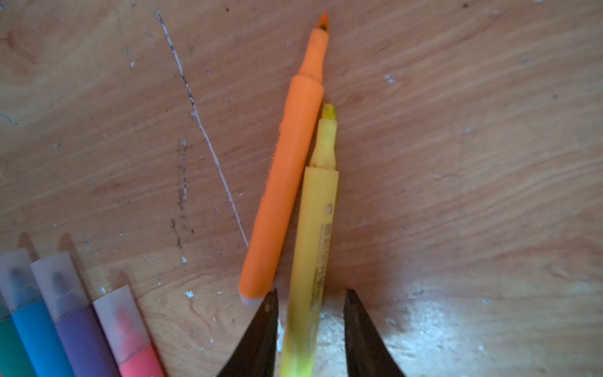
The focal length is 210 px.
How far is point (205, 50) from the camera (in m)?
0.110
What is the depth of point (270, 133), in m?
0.105
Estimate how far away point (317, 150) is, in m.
0.090
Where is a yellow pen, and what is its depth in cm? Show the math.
Location: (321, 176)
Edges: (296, 239), (329, 243)
Apparent span = √((329 − 296)² + (243 − 239)²) = 33 px
Physical span ≈ 1.5 cm
Depth = focal length × physical span ÷ apparent span = 210 × 1.5 ÷ 33 = 9.5 cm
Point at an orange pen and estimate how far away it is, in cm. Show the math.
Location: (304, 97)
Edges: (273, 155), (304, 163)
Apparent span = √((304 − 273)² + (163 − 155)²) = 32 px
Physical span ≈ 1.4 cm
Depth = focal length × physical span ÷ apparent span = 210 × 1.4 ÷ 32 = 9.2 cm
